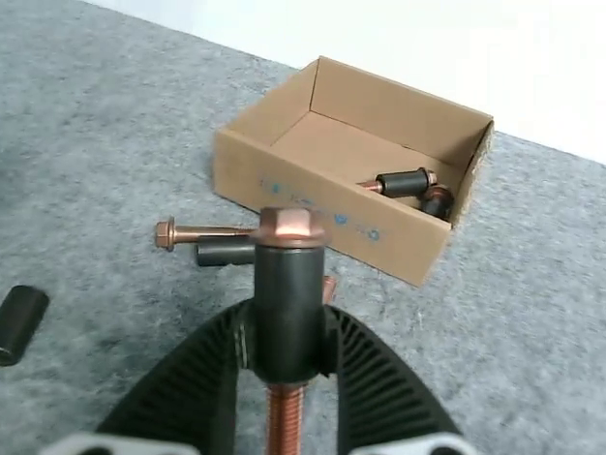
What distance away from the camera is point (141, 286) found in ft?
0.787

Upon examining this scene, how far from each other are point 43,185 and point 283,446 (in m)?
0.251

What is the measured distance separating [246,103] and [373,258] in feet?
0.690

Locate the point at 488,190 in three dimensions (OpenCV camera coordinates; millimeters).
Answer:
(148, -30, 348)

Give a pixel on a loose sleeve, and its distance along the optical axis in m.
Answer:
(224, 254), 0.249 m

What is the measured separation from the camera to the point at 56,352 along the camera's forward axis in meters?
0.207

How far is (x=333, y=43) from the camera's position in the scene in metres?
0.435

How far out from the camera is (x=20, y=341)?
0.200 metres

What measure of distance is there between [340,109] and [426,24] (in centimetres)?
11.3

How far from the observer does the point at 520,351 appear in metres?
0.239

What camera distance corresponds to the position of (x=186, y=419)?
0.261 feet

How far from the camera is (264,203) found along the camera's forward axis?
27.8 cm

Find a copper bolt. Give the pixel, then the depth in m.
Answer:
[290, 226], 0.106 m

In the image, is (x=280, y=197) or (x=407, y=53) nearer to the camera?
(x=280, y=197)

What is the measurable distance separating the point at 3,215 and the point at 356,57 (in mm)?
330

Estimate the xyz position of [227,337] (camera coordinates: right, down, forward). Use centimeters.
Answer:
(-1.8, 2.7, 10.6)

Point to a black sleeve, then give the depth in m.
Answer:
(286,299), 0.109 m

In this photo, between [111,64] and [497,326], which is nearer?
[497,326]

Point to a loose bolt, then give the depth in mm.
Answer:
(204, 231), 263 mm

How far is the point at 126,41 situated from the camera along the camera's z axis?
17.99 inches

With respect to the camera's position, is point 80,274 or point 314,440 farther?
point 80,274

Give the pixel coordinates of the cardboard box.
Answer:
[320, 205]
